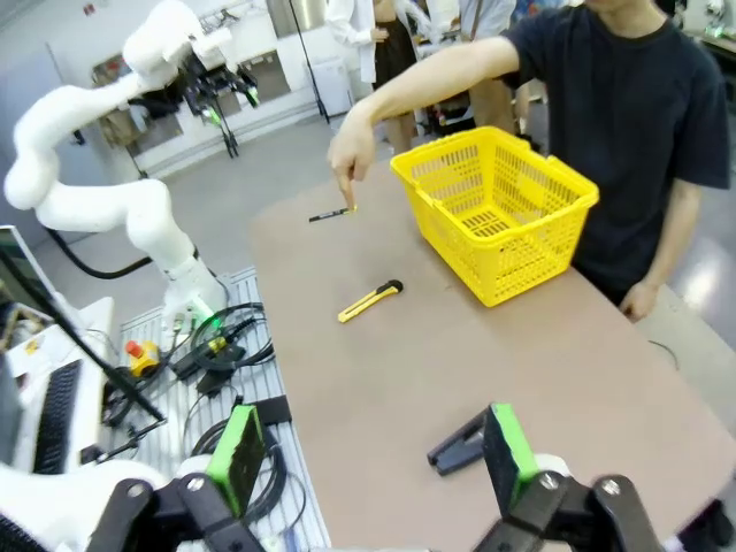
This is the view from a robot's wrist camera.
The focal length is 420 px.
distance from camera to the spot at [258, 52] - 376 cm
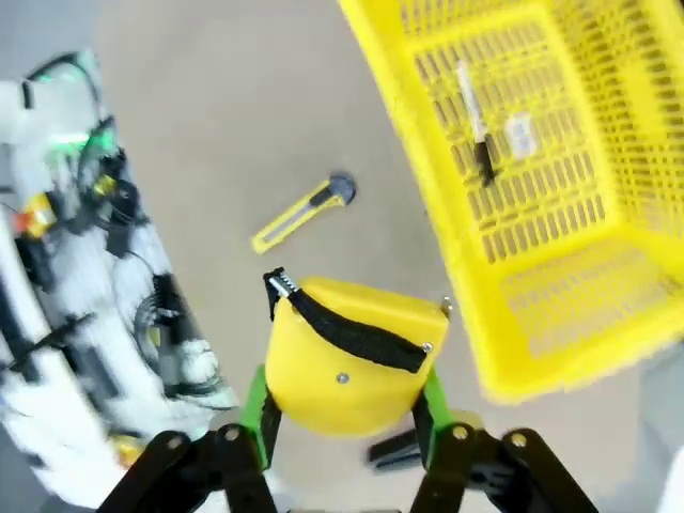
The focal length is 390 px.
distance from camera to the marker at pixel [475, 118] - 38 cm
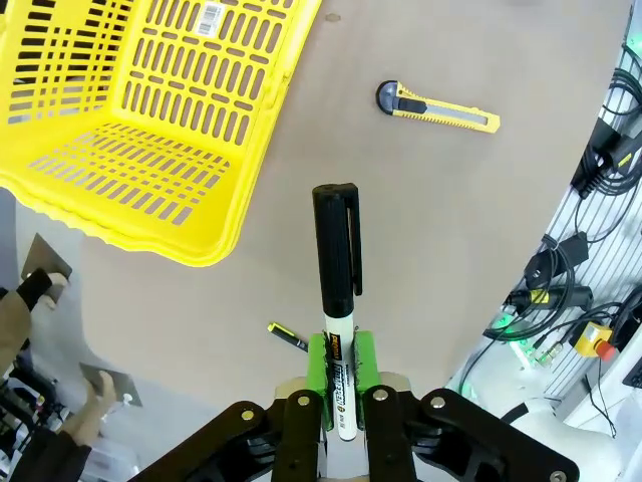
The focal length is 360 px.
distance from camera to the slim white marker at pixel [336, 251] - 12 cm
